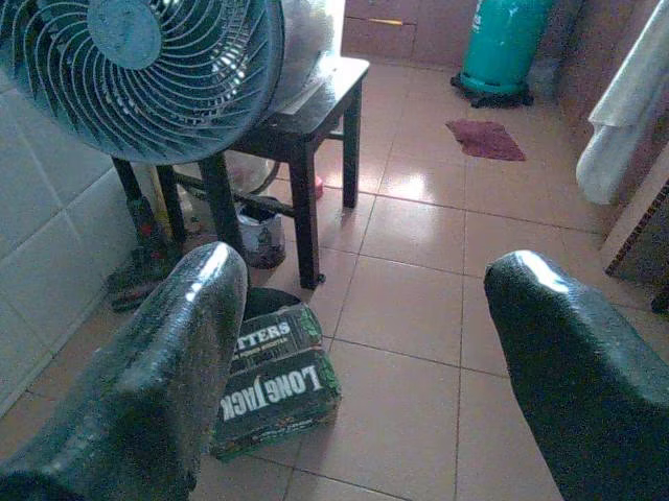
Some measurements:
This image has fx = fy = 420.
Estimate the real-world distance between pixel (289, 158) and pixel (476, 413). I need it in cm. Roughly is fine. approximately 59 centimeters
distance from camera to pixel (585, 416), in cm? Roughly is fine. approximately 7 centimeters
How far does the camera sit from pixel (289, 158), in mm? approximately 751 millimeters
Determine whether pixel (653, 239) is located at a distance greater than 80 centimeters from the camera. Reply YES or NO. YES
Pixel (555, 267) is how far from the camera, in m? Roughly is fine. approximately 0.08 meters
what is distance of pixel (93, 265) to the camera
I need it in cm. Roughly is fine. approximately 89 centimeters
